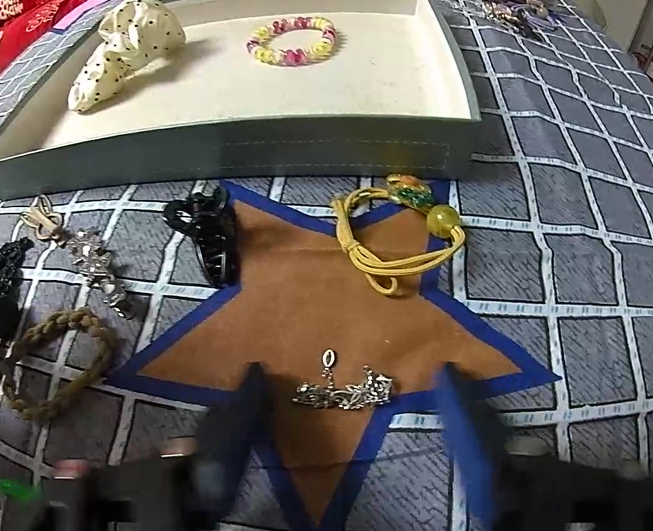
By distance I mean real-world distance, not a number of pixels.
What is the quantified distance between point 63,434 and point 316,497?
0.102 m

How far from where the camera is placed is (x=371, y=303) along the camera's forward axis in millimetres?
139

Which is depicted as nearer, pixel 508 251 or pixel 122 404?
pixel 122 404

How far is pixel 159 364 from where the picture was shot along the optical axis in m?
0.131

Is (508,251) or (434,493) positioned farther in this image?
(508,251)

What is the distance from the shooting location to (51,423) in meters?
0.117

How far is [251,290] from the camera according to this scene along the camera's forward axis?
0.476 feet

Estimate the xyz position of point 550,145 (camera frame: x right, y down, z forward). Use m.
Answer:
(0.123, -0.068, 0.181)

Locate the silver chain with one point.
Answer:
(345, 391)

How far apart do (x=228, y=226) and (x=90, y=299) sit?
0.071 meters

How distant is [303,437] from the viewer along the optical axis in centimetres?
11.6

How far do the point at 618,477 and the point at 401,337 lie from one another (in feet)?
0.284

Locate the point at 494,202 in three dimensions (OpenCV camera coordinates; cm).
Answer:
(7.6, -2.9, 16.2)

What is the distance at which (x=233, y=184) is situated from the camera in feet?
0.573

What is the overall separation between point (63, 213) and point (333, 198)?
0.148m

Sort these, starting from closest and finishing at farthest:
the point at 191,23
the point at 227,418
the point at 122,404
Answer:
the point at 227,418
the point at 122,404
the point at 191,23

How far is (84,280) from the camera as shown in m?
0.151

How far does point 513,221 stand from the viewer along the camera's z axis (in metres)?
0.156
